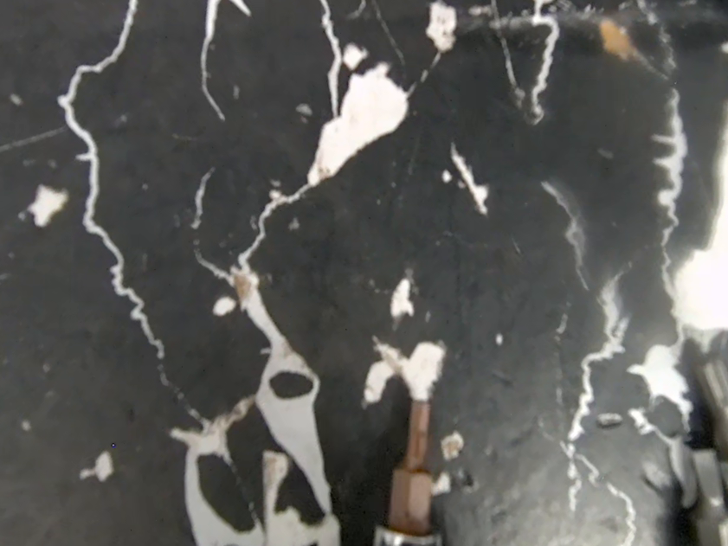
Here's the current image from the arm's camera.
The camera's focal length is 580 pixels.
What's the depth to the point at (22, 289)?
Answer: 100 millimetres.
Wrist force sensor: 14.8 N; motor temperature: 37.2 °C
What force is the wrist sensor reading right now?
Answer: The wrist force sensor is reading 14.8 N.
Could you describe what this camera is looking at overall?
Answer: The view is filled by a worn surface covered in jagged cracks and pale patches where the coating seems to have come away. A narrow rod-like piece with a hexagonal base pokes in from the bottom edge, and some blurry objects sit at the lower right.
Camera distance of the spot at (526, 9)?
Answer: 105 millimetres.
I want to know how far the spot at (150, 316) is from the camera.
Answer: 101 millimetres.
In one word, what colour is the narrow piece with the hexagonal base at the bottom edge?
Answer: Brown
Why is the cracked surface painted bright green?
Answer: It's black, not green.
